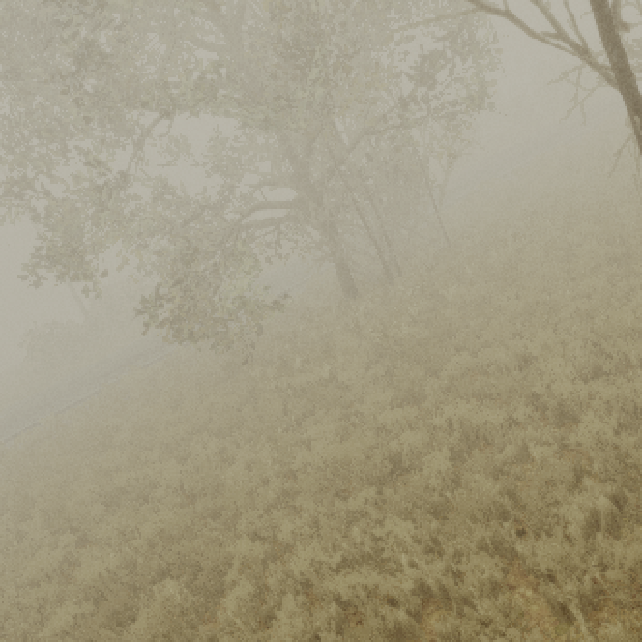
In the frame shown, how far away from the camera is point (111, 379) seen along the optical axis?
22.3 meters

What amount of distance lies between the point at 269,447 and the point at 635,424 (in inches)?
217

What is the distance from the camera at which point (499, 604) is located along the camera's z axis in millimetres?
4843

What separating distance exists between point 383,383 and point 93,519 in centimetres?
579

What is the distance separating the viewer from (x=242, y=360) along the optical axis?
1465 cm

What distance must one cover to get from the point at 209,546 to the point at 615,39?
21.9 ft

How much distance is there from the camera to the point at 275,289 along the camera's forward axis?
24.4 m

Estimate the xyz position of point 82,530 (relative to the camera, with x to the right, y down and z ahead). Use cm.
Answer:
(-412, 362, 1055)

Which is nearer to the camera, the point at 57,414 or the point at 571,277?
the point at 571,277

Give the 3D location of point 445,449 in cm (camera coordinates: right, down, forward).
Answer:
(142, 148, 708)

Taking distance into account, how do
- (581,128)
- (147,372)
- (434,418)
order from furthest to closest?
(581,128)
(147,372)
(434,418)

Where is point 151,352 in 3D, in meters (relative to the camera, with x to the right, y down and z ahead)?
(-6.46, 1.24, 23.48)

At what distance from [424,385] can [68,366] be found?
25.0 metres

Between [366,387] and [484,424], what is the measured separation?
3.17 meters

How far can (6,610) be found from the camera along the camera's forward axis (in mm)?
8888

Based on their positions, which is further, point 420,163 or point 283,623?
point 420,163

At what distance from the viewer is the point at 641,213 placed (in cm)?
1323

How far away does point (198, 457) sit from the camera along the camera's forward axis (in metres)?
10.8

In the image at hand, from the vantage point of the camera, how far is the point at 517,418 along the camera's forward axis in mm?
7932

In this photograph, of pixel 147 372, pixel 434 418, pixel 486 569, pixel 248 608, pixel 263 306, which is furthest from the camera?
pixel 147 372

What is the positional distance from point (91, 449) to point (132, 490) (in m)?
4.37

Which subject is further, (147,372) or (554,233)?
(147,372)

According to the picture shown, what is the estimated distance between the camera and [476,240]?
16.0m
